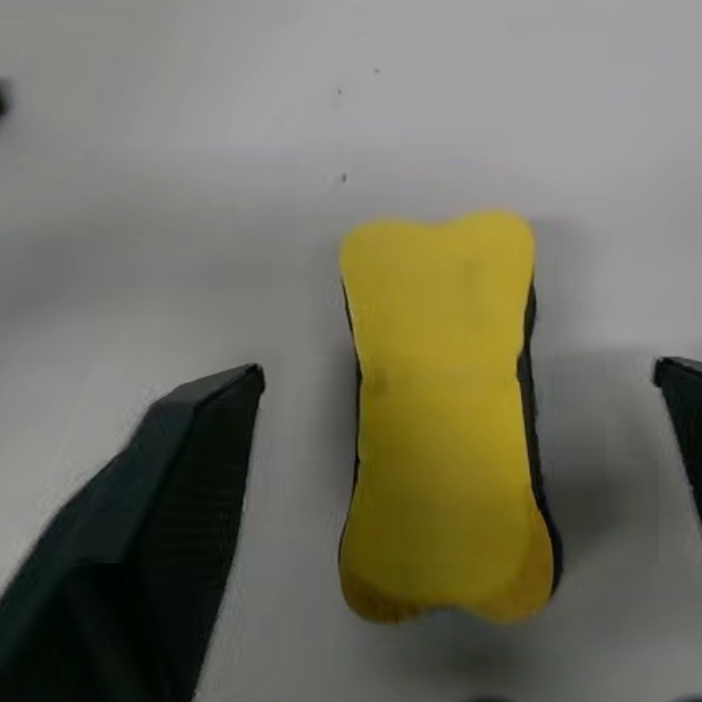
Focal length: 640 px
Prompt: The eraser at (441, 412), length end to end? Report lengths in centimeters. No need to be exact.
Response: 6 centimeters

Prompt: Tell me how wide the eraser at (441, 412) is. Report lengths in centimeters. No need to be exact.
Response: 3 centimeters

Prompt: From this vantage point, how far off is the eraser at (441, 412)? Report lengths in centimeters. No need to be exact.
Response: 10 centimeters

